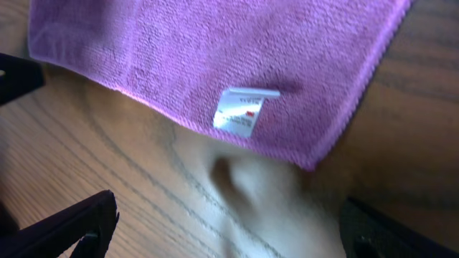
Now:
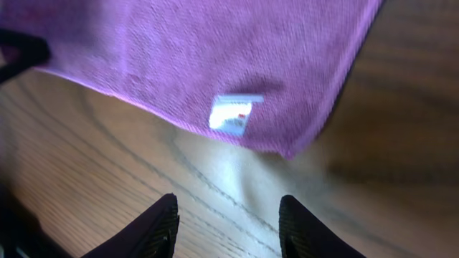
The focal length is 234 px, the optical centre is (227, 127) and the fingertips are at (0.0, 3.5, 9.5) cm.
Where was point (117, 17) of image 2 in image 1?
[128, 10]
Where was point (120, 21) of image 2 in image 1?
[131, 14]
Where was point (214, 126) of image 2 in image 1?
[218, 125]
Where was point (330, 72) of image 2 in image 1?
[354, 68]
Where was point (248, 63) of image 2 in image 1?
[262, 55]
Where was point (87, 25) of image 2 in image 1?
[99, 19]
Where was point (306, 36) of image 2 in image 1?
[329, 28]
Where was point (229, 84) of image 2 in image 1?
[239, 78]
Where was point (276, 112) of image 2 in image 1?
[289, 112]
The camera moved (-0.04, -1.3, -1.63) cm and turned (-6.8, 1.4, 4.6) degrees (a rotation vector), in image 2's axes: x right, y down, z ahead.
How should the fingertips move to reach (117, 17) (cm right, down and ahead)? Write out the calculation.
Same point in image 1: (128, 10)
Lens distortion: small
Without the rotation = (128, 10) rotated by (6.8, -1.4, -4.6) degrees = (103, -19)
Parallax in y = -19 - 17 = -36 px
Pixels from centre = -19 - 127 = -146 px
Depth = (focal length * move down - pixels from centre * move ahead) / parallax = (234 * (-1.3) - (-146) * (-1.63)) / (-36) = (-304.2 - 237.98) / (-36) = -542.18 / (-36) = 15.1 cm
Right of the camera = (x - centre x) * depth / focal length = (117 - 227) * 15.1 / 234 = -7.1 cm
Down from the camera = (y - centre y) * depth / focal length = (17 - 127) * 15.1 / 234 = -7.1 cm
From the fingertips = (right, down, depth) - fingertips = (-7.1, -7.1, 15.1) - (0.0, 3.5, 9.5) = (-7.1, -10.6, 5.6) cm
Between the fingers? no
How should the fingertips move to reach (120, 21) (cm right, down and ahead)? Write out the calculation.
Same point in image 1: (131, 14)
Lens distortion: small
Without the rotation = (131, 14) rotated by (6.8, -1.4, -4.6) degrees = (107, -15)
Parallax in y = -15 - 21 = -36 px
Pixels from centre = -15 - 127 = -142 px
Depth = (focal length * move down - pixels from centre * move ahead) / parallax = (234 * (-1.3) - (-142) * (-1.63)) / (-36) = (-304.2 - 231.46) / (-36) = -535.66 / (-36) = 14.9 cm
Right of the camera: about -6.9 cm
Down from the camera: about -6.9 cm
From the fingertips = (right, down, depth) - fingertips = (-6.9, -6.9, 14.9) - (0.0, 3.5, 9.5) = (-6.9, -10.4, 5.4) cm
Between the fingers? no
